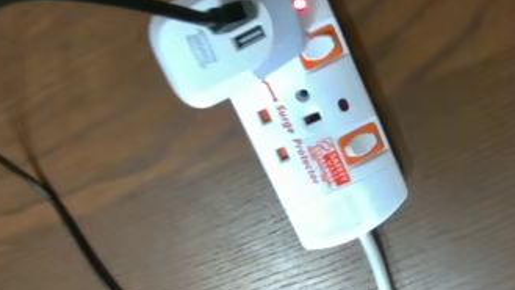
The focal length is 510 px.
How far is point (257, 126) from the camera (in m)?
0.270
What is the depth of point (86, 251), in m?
0.343
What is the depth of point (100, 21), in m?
0.291
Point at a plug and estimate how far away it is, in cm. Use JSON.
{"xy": [212, 58], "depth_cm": 23.0}
